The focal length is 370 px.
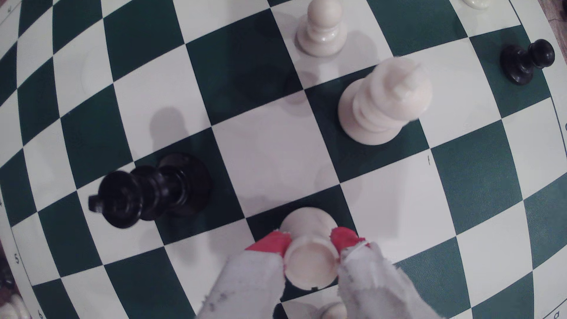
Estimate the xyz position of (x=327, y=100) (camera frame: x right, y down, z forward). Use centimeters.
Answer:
(1.0, -2.4, 12.7)

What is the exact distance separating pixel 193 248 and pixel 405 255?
8.0cm

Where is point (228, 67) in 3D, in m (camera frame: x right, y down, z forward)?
(-0.026, -0.037, 0.128)

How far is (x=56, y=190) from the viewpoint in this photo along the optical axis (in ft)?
0.44

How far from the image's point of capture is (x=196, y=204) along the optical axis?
124 millimetres

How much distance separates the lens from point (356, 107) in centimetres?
11.1

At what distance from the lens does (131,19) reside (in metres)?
0.13

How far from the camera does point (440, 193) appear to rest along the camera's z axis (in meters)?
0.13

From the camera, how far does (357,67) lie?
4.97 inches

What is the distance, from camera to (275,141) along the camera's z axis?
0.421 feet

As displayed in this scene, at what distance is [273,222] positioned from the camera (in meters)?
0.13

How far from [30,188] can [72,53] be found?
2.81 inches

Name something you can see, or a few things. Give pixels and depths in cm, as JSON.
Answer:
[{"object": "chessboard", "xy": [92, 128], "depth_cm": 13.2}]

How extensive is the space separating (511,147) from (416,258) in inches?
2.35

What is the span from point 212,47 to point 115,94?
0.05 metres
